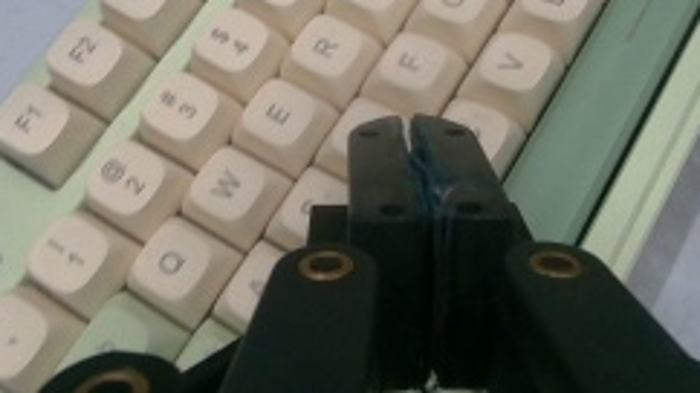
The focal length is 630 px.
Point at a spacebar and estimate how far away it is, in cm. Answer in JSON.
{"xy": [565, 163], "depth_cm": 12.2}
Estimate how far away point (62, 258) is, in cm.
12.4
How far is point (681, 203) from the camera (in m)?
0.144
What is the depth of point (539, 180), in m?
0.122
